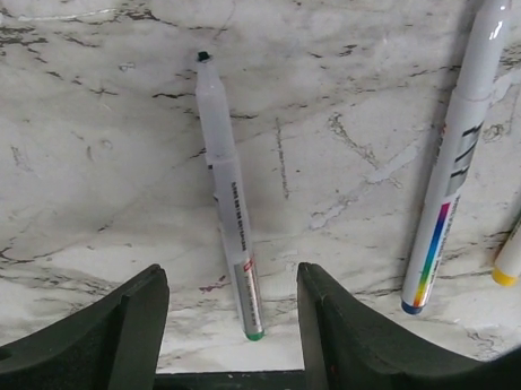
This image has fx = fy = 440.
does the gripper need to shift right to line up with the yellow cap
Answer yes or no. yes
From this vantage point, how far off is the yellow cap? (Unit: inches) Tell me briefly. In camera coordinates, the yellow cap has a depth of 6.7 inches.
